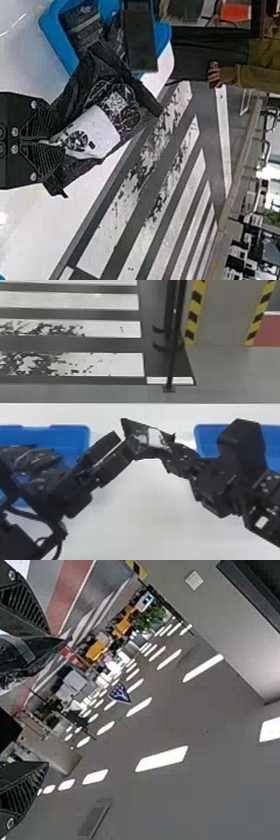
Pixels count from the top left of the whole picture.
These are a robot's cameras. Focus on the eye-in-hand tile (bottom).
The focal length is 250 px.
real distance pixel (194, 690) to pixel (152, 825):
2.55 metres.
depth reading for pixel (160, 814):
2.84 metres.
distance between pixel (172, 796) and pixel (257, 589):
2.32 metres.
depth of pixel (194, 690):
4.61 metres.
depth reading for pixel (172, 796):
2.92 metres.
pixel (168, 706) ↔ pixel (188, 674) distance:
0.92 metres.
